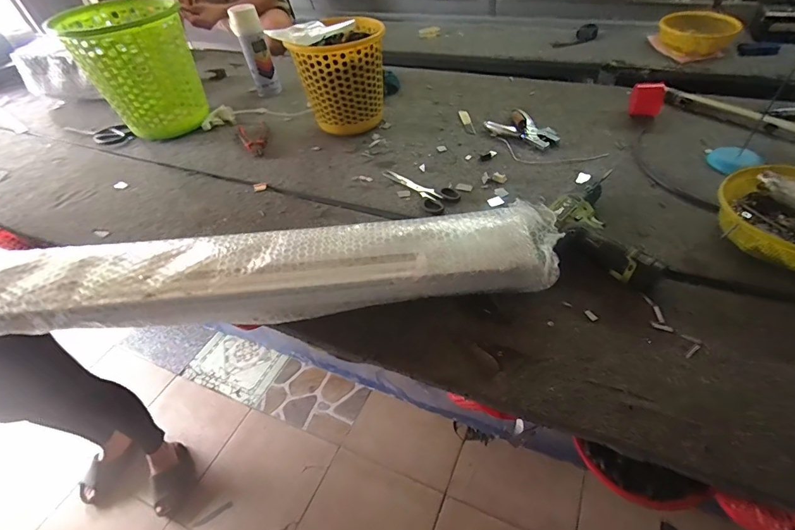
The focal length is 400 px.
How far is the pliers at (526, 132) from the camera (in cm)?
83.6
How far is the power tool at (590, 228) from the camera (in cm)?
60.4
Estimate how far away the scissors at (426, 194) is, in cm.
74.1
